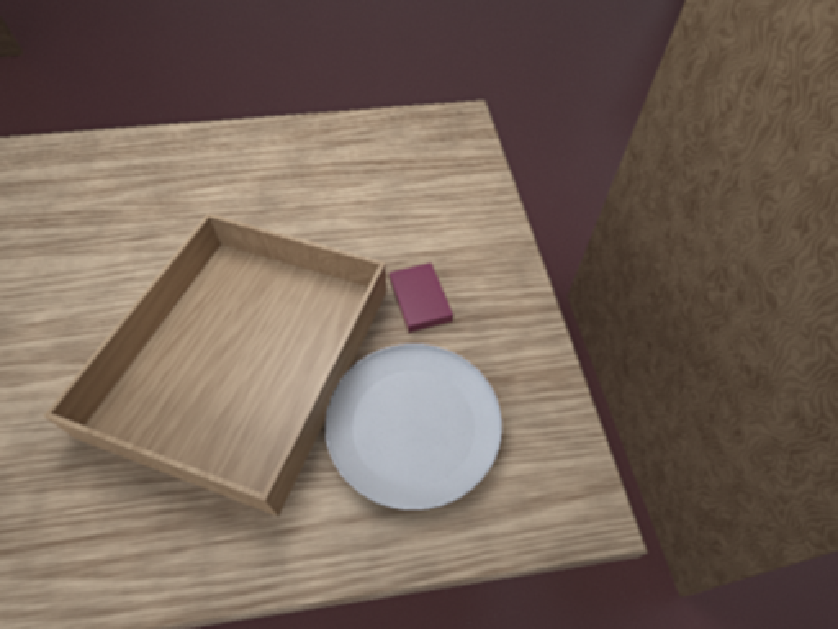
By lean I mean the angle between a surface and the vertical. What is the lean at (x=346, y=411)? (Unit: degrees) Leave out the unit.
70
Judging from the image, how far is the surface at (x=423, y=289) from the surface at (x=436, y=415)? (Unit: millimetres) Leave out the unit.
173
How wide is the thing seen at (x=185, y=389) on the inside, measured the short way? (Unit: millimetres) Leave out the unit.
247
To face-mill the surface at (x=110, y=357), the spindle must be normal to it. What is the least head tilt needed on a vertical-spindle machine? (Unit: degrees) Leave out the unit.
90
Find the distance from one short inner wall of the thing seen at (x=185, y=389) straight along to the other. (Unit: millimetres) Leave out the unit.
301
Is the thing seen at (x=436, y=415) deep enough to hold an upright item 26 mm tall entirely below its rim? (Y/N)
N
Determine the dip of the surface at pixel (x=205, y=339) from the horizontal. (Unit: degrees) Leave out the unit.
0
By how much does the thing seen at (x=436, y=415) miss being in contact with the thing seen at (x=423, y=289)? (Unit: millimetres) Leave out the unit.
27
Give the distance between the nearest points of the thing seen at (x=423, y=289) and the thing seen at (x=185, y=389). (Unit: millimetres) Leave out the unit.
7
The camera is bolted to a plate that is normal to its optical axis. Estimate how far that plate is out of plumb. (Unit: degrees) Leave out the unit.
55
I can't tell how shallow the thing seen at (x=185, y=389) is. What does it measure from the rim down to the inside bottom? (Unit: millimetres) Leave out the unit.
55
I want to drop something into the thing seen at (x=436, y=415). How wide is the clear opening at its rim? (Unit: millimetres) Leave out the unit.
194
